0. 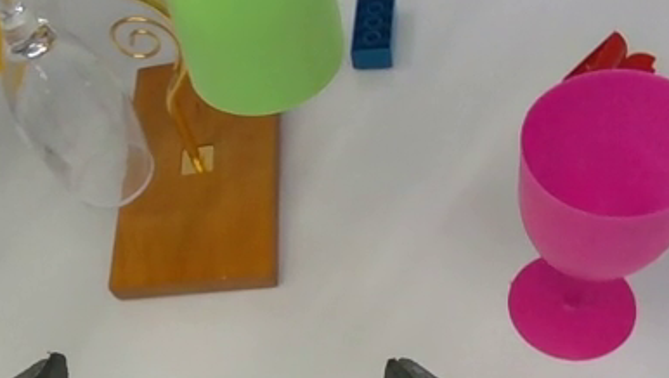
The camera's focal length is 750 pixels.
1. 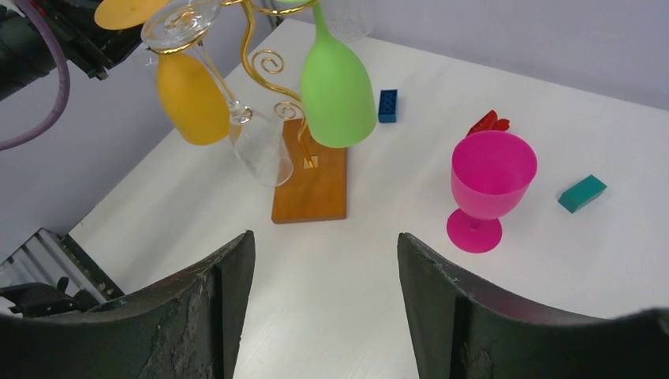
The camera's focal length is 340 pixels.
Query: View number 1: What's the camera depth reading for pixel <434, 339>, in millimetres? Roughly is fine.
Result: 96 millimetres, roughly.
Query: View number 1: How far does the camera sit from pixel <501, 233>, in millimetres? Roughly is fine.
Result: 476 millimetres from the camera.
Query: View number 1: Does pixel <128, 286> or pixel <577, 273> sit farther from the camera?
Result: The farther one is pixel <128, 286>.
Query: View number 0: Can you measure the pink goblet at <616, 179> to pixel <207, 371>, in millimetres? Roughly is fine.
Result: The distance is about 274 millimetres.
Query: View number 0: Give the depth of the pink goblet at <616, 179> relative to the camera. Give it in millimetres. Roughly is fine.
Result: The depth is 402 millimetres.
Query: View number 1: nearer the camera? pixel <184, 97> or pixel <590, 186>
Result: Pixel <184, 97> sits closer.
